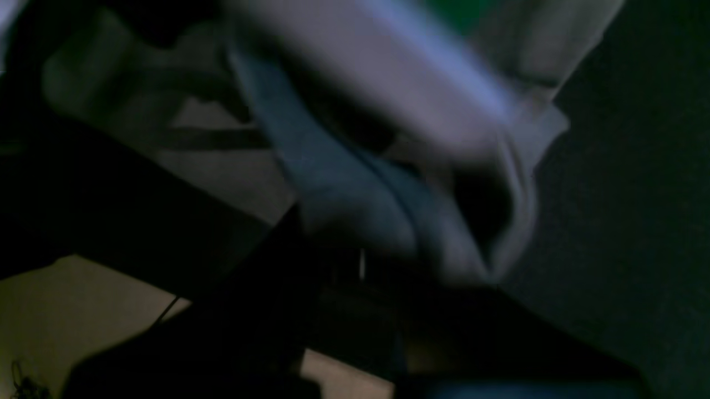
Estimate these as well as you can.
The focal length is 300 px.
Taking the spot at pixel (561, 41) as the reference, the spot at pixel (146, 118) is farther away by 0.037 m.
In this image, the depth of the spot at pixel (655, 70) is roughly 0.135 m.
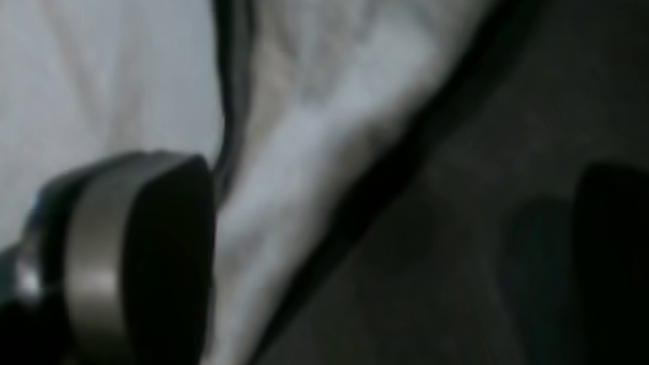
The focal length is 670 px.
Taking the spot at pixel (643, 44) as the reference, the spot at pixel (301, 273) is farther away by 0.084 m.
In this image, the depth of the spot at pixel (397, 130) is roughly 0.174 m.
